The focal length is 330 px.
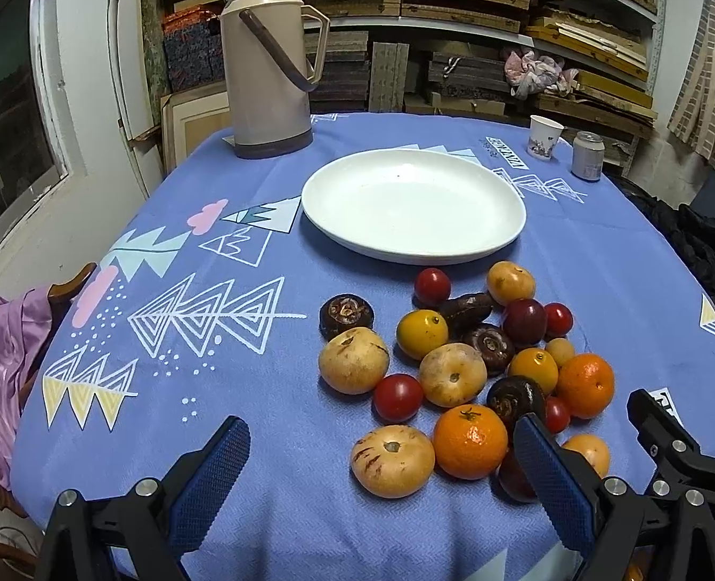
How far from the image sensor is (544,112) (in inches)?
46.97

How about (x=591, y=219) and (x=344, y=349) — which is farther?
(x=591, y=219)

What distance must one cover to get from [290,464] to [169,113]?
1.73m

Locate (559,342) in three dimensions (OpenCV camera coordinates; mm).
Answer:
(158, 38, 219)

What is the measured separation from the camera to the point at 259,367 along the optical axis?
0.24 meters

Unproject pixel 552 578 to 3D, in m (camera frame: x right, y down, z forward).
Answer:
(0.114, 0.169, 0.111)

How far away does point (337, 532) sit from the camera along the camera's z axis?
150 millimetres

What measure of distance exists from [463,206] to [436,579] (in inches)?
15.25

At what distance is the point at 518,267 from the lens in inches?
10.49

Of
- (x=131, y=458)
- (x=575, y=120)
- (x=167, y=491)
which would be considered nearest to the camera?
(x=167, y=491)

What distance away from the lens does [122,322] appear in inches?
10.90

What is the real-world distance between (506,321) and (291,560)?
226 mm

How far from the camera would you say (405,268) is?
0.31m

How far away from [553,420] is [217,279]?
0.32 m

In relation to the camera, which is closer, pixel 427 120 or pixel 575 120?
pixel 427 120

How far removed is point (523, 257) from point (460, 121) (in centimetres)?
55.2

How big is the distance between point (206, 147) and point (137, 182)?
1.01 metres

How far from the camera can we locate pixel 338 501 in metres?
0.16

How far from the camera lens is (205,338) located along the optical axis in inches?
10.25

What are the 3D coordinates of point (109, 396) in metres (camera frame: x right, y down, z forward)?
(-0.221, 0.084, 0.216)

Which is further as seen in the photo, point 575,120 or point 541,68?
point 575,120

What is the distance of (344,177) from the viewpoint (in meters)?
0.42

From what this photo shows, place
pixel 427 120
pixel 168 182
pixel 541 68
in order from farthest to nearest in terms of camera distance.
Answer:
pixel 541 68 → pixel 427 120 → pixel 168 182
